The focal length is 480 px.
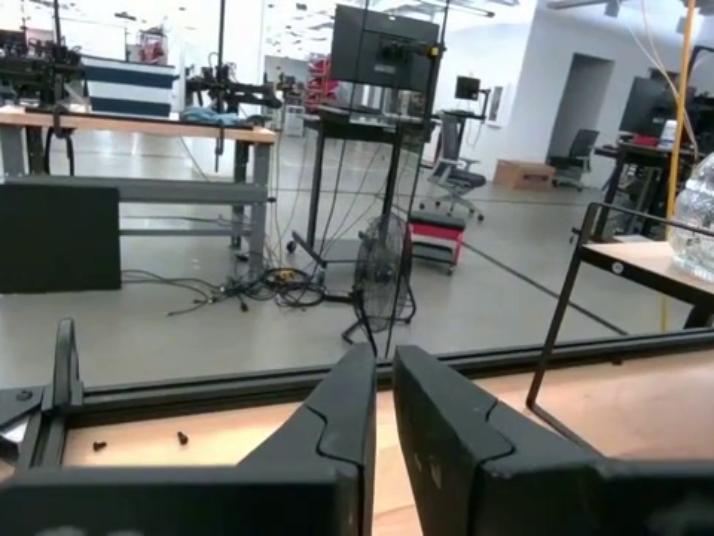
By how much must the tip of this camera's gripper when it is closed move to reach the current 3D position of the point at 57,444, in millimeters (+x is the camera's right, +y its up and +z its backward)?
(-188, -87, -172)

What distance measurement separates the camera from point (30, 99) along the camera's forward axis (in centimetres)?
220.6

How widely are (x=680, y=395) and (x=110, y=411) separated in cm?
51.1

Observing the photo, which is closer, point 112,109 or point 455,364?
point 455,364

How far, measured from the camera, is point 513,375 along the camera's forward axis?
464mm

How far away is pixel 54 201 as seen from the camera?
2044 mm

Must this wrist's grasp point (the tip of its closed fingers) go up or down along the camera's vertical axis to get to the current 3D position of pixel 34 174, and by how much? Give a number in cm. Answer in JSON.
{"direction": "up", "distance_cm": 44.9}

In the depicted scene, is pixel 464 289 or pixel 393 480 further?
pixel 464 289

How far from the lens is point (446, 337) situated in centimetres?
229.2

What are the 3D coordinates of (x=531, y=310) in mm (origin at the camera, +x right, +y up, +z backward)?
(969, -237, -2721)

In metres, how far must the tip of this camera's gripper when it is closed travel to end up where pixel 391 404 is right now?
0.301

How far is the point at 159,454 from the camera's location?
0.998 feet

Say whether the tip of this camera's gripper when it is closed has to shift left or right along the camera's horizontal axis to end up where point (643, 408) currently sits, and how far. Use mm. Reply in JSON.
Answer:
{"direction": "right", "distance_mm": 255}

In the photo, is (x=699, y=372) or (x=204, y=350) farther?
(x=204, y=350)

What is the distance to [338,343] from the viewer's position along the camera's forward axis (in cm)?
211.8

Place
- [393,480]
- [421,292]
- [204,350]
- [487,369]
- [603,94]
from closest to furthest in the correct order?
1. [393,480]
2. [487,369]
3. [204,350]
4. [421,292]
5. [603,94]

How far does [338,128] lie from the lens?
2.663 metres

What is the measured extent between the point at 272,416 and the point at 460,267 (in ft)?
9.811

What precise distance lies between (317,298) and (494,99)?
3874mm

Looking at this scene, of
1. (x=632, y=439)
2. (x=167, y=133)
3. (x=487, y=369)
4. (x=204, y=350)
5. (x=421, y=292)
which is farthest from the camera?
(x=421, y=292)

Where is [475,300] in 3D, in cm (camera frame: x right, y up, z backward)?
(67.0, -18.3, -277.9)

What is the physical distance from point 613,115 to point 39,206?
5.324 meters

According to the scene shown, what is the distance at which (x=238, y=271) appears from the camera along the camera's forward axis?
8.958 feet

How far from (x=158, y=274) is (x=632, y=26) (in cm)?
511.0

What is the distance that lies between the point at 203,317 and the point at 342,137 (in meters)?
1.260

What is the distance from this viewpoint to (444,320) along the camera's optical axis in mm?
2463

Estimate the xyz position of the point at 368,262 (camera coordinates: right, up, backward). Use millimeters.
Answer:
(45, 22, -2094)
